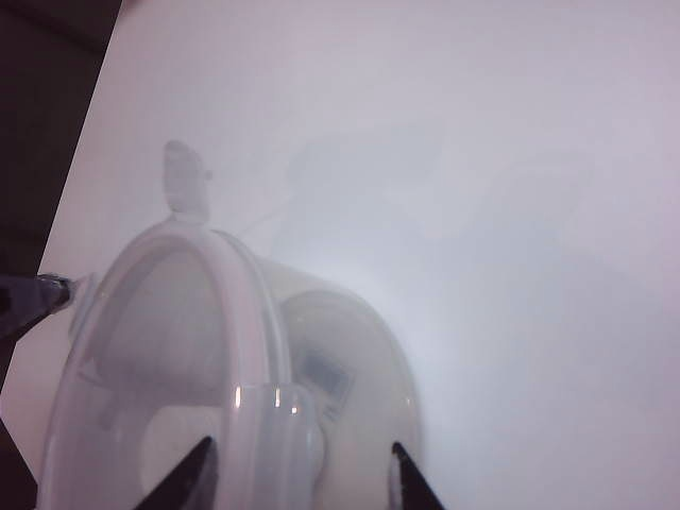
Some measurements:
<question>What is the separation between the fingertips and the bottle at <330, 376>?
A. 0.11 m
B. 0.20 m</question>
<answer>A</answer>
